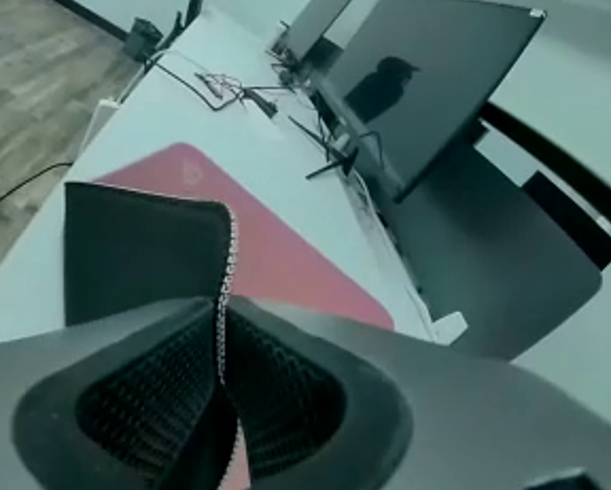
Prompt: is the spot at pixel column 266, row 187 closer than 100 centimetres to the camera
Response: Yes.

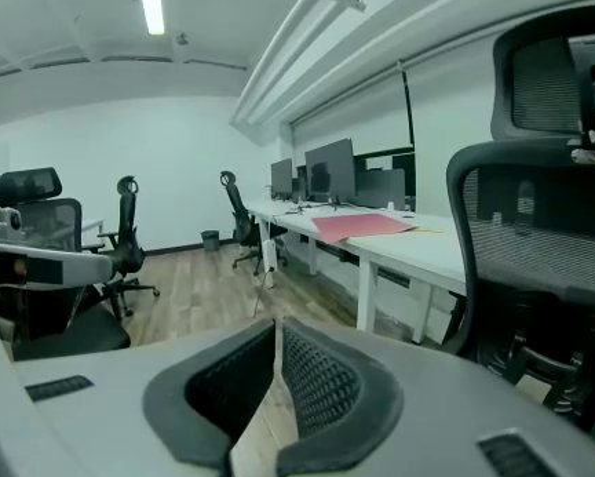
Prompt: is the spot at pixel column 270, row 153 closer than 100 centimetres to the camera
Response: No.

